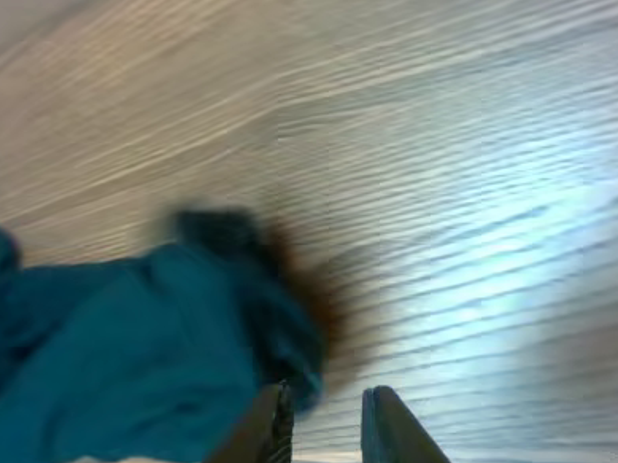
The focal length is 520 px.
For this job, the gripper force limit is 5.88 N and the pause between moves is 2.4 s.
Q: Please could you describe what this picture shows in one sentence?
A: A dark teal-blue cloth lies bunched up on a brownish wood-grain surface, with the dark tips of a gripper visible at the bottom edge.
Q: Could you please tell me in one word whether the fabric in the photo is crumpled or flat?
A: Crumpled
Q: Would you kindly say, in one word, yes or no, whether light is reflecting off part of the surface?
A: Yes
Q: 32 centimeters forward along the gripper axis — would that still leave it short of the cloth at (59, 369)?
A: No
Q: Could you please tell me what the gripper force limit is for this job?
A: The gripper force limit is 5.88 N.
